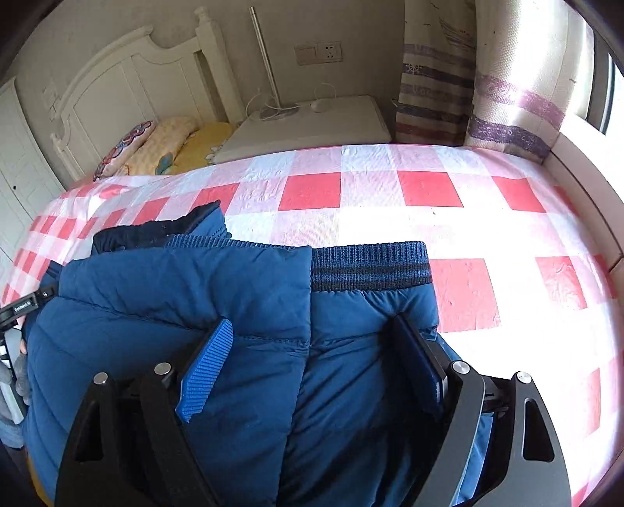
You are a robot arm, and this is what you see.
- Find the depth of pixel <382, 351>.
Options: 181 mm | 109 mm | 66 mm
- 109 mm
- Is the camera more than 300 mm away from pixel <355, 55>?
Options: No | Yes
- Yes
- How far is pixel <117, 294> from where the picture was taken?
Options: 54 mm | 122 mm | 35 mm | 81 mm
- 122 mm
